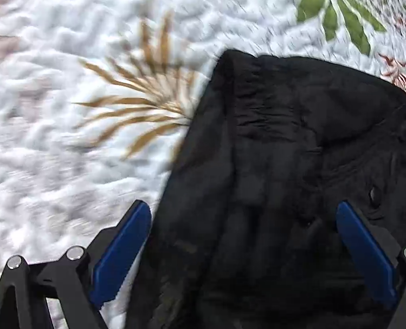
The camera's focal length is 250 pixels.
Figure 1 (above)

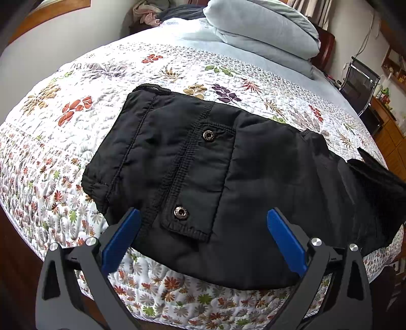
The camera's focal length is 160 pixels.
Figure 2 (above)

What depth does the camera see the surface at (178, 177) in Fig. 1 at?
0.12 m
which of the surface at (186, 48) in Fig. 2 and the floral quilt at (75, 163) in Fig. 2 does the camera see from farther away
the surface at (186, 48) in Fig. 2
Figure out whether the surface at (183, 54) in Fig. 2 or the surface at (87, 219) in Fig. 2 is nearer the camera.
the surface at (87, 219) in Fig. 2
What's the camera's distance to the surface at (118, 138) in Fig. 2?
0.13 m
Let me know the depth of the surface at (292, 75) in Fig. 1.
0.14 m
